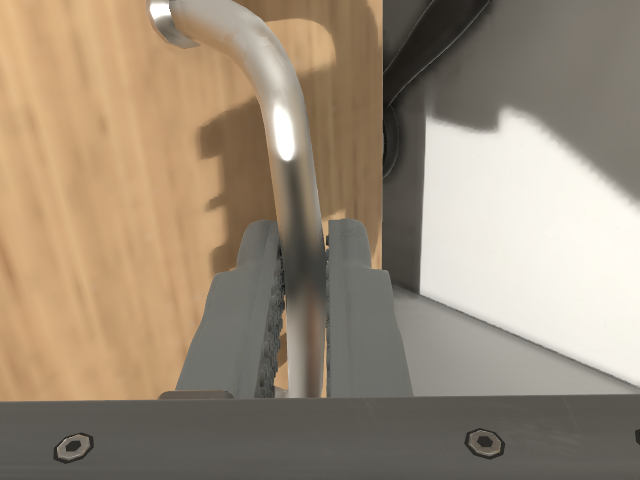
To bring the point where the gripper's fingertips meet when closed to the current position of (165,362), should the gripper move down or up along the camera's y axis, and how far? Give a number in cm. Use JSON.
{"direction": "down", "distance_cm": 3.5}

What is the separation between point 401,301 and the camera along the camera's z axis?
0.42m

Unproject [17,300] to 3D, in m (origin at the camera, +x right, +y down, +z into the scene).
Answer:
(-0.074, 0.015, 0.137)

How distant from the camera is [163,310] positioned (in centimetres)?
17.0

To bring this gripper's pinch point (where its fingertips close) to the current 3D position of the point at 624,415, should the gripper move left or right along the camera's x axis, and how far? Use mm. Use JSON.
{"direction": "right", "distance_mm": 43}

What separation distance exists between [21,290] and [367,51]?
0.14m

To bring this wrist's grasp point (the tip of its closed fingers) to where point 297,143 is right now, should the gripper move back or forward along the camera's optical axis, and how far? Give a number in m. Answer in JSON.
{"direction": "back", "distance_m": 0.034}

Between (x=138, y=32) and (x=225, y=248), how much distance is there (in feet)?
0.23

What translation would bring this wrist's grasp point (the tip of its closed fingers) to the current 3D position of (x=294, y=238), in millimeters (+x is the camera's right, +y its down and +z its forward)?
(-2, -3, -25)

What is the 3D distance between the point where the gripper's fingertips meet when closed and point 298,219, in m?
0.03

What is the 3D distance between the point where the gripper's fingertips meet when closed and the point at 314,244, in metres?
0.02

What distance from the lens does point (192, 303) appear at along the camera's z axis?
0.18 metres

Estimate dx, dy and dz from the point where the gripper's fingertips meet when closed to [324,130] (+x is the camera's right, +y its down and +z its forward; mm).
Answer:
(5, -41, 33)

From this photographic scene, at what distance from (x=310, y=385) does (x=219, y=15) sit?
10.1 centimetres

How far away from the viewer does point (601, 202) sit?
30.7 cm

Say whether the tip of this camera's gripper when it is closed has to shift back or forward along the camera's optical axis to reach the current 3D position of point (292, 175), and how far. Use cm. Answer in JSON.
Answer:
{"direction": "back", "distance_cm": 3.1}

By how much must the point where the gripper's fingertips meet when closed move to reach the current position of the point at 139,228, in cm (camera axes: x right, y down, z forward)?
(-4.6, -0.6, -0.8)

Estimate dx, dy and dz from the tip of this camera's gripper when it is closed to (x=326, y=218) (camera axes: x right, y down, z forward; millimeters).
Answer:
(6, -11, 47)

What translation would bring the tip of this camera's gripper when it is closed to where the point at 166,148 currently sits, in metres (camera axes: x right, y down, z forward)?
(-0.038, -0.028, -0.009)

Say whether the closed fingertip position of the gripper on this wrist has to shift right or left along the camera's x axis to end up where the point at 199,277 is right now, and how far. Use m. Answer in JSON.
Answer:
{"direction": "left", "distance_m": 0.034}
